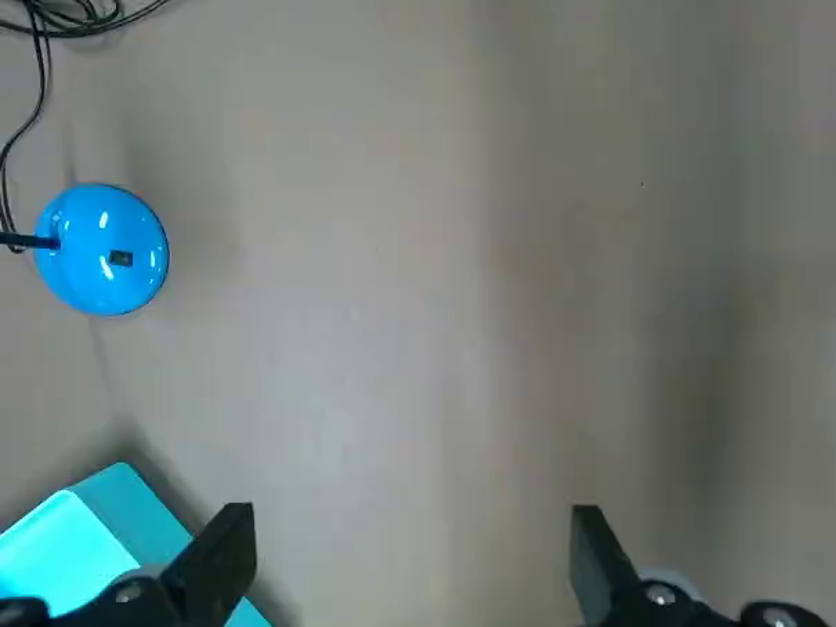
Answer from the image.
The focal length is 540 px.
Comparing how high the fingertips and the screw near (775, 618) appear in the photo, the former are higher.
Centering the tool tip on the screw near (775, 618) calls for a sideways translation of 65 mm to the right.
